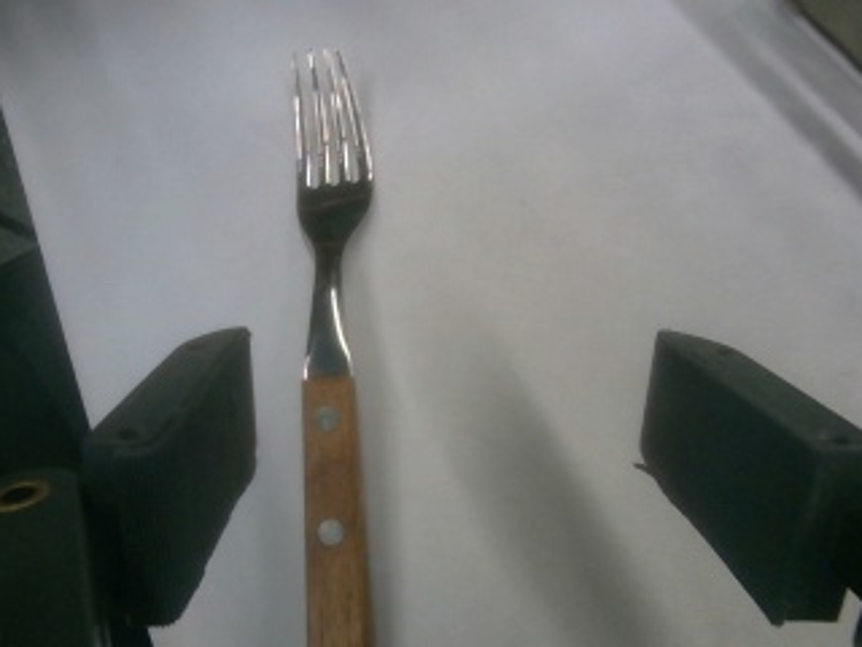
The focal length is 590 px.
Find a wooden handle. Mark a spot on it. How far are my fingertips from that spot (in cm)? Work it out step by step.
Where the fingertips would meet: pixel (441, 358), depth: about 11.2 cm
Wooden handle: pixel (338, 591), depth: about 13.4 cm
Ahead = object depth - fingertip depth = 13.4 - 11.2 = 2.2 cm
Right of the fingertips: about -2.2 cm
Down from the fingertips: about 5.5 cm
Distance = sqrt(ahead^2 + right^2 + down^2) = sqrt(2.2^2 + (-2.2)^2 + 5.5^2) = 6.3 cm
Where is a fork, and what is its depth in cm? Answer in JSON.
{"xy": [335, 160], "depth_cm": 18.6}
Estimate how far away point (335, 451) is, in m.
0.14
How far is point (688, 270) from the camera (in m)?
0.16
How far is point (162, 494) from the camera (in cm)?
6.8
